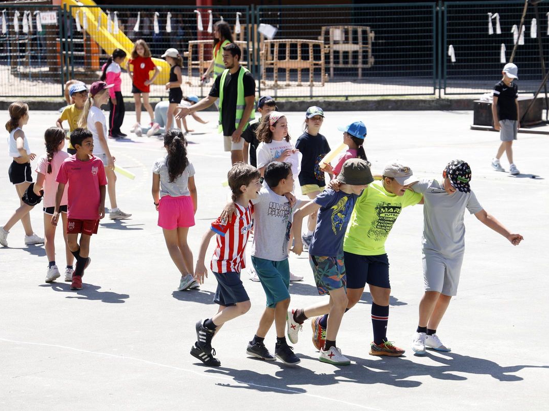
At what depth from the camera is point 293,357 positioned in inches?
461

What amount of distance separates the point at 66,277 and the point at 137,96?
19345 millimetres

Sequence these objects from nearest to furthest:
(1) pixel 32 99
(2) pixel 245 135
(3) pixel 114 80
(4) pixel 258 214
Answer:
1. (4) pixel 258 214
2. (2) pixel 245 135
3. (3) pixel 114 80
4. (1) pixel 32 99

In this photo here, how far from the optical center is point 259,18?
41500 mm

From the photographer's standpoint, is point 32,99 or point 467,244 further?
point 32,99

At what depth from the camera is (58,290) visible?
15405 millimetres

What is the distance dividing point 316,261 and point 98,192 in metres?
4.37

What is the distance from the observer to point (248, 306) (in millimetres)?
11789

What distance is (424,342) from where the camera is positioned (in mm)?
12165

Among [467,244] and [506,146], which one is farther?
[506,146]

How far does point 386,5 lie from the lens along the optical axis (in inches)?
1625

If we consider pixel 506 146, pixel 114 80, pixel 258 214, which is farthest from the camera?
pixel 114 80

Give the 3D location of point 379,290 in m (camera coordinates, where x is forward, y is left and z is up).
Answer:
(12.19, -0.72, -0.58)

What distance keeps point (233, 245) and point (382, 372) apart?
1277 mm

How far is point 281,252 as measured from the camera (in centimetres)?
1185

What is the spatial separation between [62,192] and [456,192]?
15.1ft

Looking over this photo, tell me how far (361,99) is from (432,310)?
99.5 feet

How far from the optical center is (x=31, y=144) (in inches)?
1254

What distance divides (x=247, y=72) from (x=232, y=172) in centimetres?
920

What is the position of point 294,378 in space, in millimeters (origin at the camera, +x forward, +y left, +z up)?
(11281, -124, -1097)

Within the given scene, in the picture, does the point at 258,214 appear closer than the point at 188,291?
Yes

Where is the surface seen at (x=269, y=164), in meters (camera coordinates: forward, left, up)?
(11.94, 0.03, 0.27)

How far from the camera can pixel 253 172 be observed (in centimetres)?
1165
